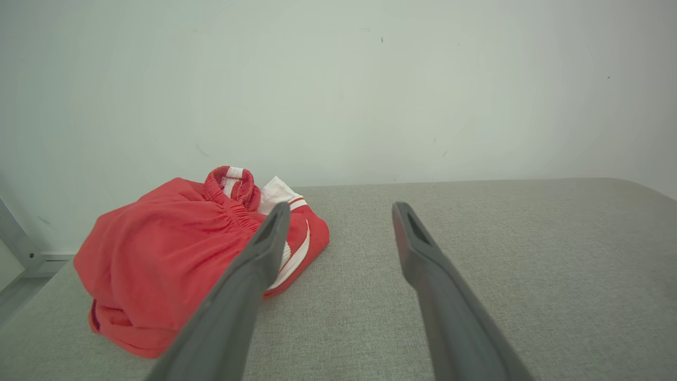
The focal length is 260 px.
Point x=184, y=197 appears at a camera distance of 236 mm.
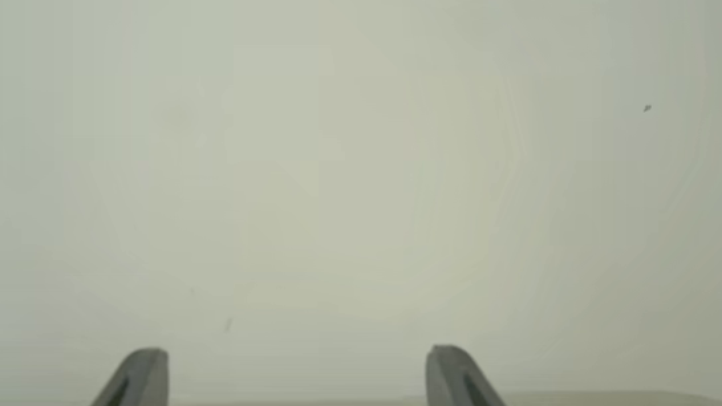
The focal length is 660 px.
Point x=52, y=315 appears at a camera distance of 595 mm.
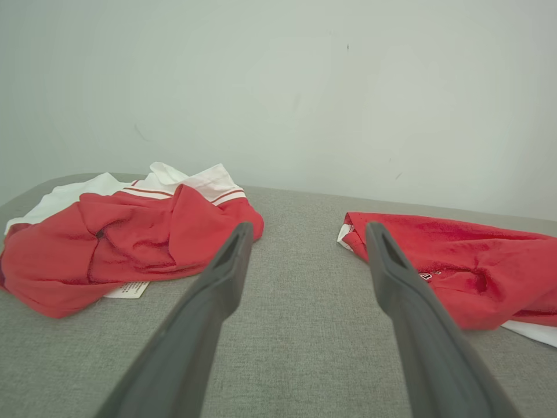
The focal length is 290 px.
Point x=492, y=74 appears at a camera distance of 524 mm.
